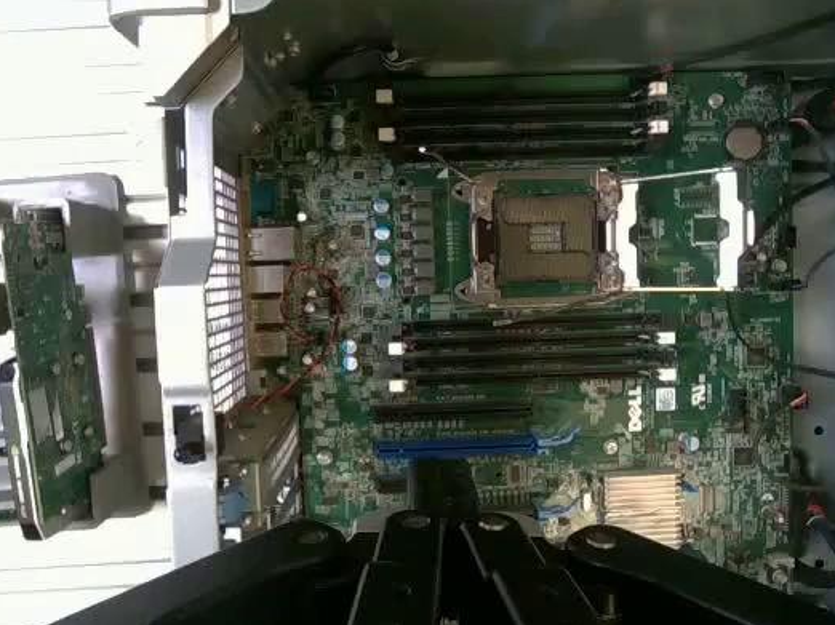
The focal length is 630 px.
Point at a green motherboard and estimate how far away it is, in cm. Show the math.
Pixel: (680, 237)
Edge pixels: (254, 336), (793, 328)
Apparent span = √((793 − 254)² + (336 − 328)²) = 539 px
True span ≈ 30.6 cm
Distance from the camera = focal length × true span ÷ apparent span = 630 × 30.6 ÷ 539 = 35.8 cm
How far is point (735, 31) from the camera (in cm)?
29.2
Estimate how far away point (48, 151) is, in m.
0.38
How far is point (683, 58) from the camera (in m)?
0.33
